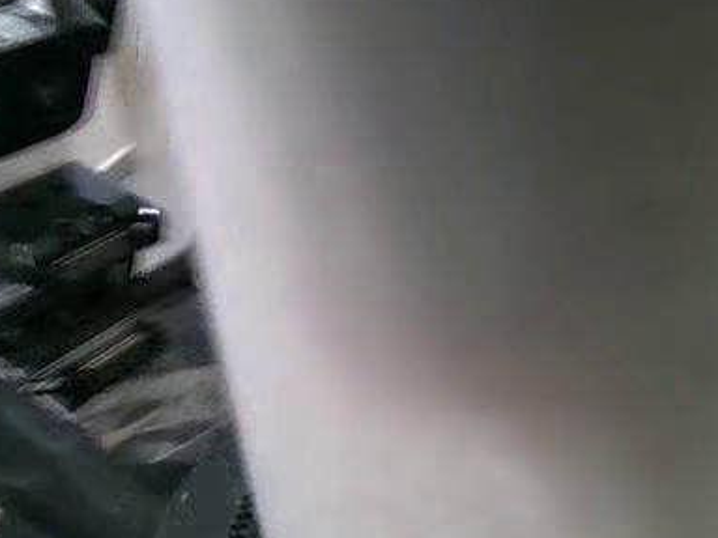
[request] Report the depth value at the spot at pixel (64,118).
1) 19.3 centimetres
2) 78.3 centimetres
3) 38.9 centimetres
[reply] 1
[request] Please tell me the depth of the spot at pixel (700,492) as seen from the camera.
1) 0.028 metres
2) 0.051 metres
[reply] 2
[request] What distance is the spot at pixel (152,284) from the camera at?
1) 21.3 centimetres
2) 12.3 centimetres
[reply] 1
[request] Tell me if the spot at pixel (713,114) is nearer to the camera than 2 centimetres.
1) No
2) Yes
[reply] 1
